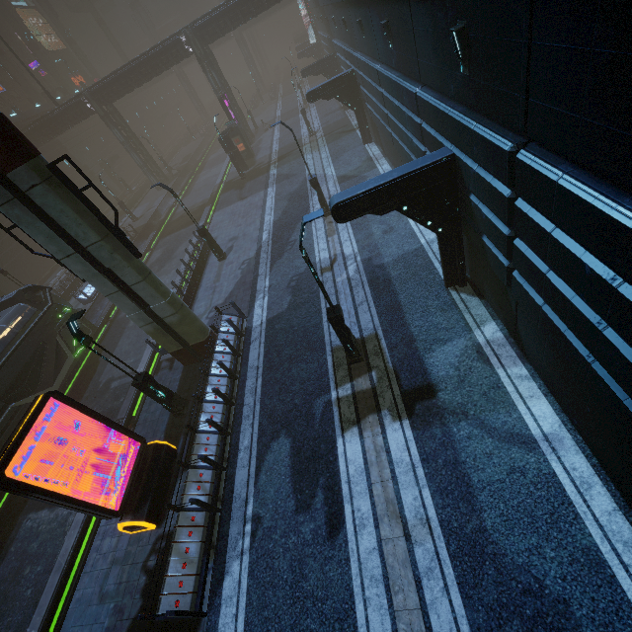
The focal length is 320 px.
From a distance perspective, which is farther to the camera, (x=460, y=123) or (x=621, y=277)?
(x=460, y=123)

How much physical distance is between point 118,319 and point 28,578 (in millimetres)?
15901

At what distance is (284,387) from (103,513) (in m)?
6.31

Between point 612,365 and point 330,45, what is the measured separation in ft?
129

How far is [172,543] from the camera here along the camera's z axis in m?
8.73

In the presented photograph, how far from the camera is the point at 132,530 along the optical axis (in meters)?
9.97

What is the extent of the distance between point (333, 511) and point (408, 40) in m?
13.9

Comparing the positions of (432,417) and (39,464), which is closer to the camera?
(432,417)

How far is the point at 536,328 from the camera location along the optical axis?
25.2ft

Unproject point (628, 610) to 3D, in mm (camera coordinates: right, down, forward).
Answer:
(5448, 5138, 5508)

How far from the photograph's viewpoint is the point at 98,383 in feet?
62.5

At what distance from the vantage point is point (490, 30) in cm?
547

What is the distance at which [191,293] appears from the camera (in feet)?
62.1

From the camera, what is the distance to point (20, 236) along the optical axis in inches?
1423

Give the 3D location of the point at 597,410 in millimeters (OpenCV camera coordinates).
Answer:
(5548, 1856, 6219)

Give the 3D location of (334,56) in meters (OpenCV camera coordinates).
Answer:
(1.75, -24.84, 30.28)

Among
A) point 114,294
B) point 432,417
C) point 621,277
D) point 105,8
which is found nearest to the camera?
point 621,277

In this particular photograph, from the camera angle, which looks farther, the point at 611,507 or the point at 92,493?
the point at 92,493

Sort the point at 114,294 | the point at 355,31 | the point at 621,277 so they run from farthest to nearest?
the point at 355,31, the point at 114,294, the point at 621,277

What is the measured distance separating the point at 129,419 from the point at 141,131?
72840mm

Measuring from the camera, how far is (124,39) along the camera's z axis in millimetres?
78062

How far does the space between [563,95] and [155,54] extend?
42.6 m

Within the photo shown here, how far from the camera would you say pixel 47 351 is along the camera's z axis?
17.8 m
